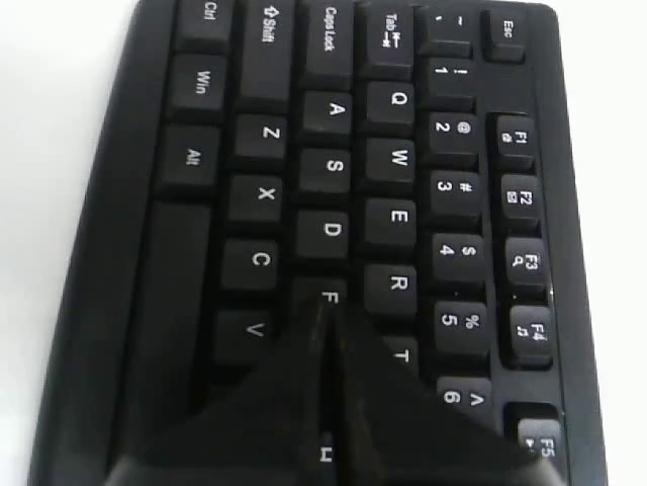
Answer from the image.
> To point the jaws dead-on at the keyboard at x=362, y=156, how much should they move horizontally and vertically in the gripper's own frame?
Right 0.010 m; up 0.041 m.
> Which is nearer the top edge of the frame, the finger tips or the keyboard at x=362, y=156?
The keyboard at x=362, y=156.
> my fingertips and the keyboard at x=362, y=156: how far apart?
0.060 m.
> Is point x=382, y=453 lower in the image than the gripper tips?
Yes.
